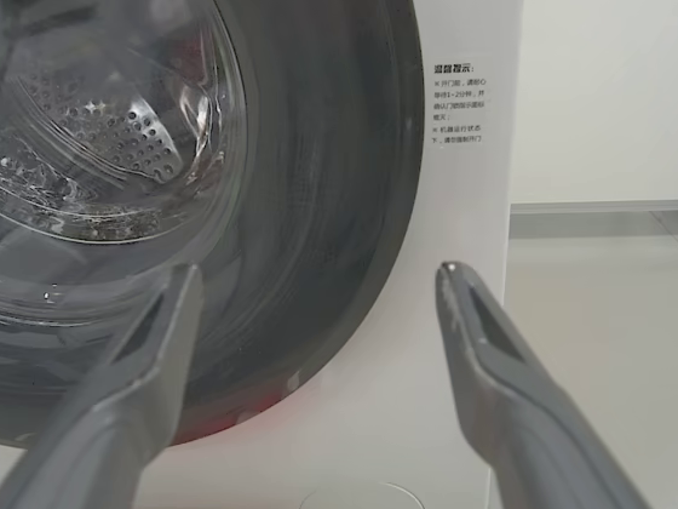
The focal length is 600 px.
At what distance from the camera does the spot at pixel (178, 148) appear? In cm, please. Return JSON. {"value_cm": 39.6}
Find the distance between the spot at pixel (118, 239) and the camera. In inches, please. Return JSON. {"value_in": 16.8}
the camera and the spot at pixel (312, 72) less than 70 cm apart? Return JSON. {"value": true}
